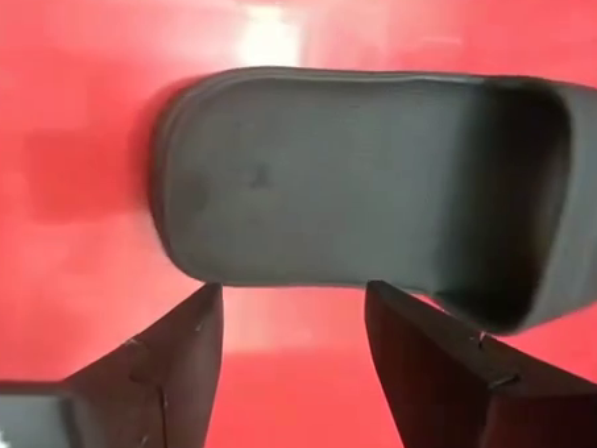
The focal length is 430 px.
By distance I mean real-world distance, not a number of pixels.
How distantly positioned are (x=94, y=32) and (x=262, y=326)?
0.446ft

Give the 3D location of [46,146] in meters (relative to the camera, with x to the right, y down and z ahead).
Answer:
(-0.089, -0.027, 0.142)

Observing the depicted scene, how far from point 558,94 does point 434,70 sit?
2.25 inches

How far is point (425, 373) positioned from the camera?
0.08 meters

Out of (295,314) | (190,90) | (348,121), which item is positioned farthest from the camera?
(295,314)

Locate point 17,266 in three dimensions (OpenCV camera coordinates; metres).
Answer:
(-0.104, 0.016, 0.148)

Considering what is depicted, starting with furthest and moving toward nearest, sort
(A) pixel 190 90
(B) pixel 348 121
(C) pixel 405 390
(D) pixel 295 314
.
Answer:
(D) pixel 295 314, (B) pixel 348 121, (A) pixel 190 90, (C) pixel 405 390

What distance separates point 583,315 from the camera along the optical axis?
26.2 centimetres

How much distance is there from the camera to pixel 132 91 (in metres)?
0.15

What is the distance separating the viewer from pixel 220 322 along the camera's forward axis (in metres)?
0.09

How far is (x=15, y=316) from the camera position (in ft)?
0.50

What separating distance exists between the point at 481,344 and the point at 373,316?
0.100ft

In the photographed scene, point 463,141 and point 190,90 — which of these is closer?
point 190,90

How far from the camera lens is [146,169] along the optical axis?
15.7 cm

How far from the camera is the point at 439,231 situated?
191 mm

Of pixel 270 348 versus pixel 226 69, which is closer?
pixel 226 69

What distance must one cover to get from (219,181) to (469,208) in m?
0.10

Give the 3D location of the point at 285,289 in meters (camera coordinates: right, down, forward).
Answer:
(-0.006, 0.029, 0.193)

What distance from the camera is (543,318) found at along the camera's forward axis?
16.5 centimetres

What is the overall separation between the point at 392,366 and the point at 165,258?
0.11 m

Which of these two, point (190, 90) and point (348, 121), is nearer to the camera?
point (190, 90)

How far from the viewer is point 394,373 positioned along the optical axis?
0.09 m
